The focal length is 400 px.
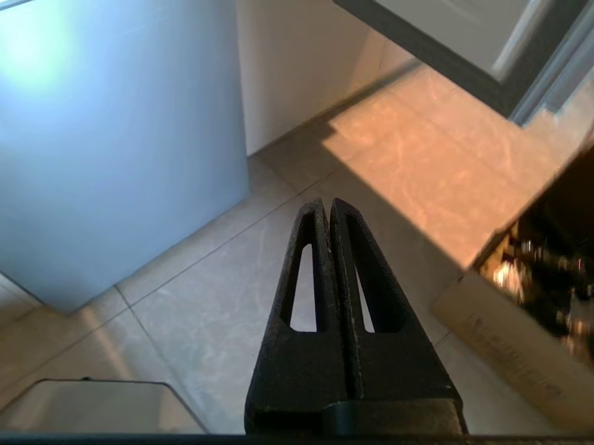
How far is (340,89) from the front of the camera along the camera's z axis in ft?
4.289

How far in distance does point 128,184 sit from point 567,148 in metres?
1.465

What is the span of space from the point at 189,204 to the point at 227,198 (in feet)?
0.451

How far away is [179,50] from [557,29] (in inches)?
23.78

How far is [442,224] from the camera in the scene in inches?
48.94

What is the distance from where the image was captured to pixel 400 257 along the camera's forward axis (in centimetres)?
118.1

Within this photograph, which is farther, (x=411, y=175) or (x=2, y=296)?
(x=411, y=175)

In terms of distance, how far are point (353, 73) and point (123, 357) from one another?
1.073 m

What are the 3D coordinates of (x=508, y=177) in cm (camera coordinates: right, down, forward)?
(71.7, -15.2, 134.9)

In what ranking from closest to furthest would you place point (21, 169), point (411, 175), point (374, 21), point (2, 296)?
point (374, 21)
point (21, 169)
point (2, 296)
point (411, 175)

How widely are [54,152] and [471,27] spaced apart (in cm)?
66.4

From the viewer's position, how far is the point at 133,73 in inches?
26.88

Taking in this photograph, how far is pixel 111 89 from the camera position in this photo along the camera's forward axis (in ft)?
2.215

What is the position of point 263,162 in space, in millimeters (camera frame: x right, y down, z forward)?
(-112, -198, 1323)

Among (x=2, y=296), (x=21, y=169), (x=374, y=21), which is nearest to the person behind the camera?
(x=374, y=21)

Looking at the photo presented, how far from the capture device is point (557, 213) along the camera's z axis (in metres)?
1.165

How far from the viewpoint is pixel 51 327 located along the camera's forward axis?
3.382ft

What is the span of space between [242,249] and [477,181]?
2.664ft

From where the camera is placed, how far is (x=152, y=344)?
3.363 ft

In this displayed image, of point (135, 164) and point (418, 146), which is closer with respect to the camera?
point (135, 164)

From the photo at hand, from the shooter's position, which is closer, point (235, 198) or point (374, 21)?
point (374, 21)

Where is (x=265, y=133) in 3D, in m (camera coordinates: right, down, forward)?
(-0.095, -0.263, 1.185)

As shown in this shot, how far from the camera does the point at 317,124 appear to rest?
142.2 centimetres
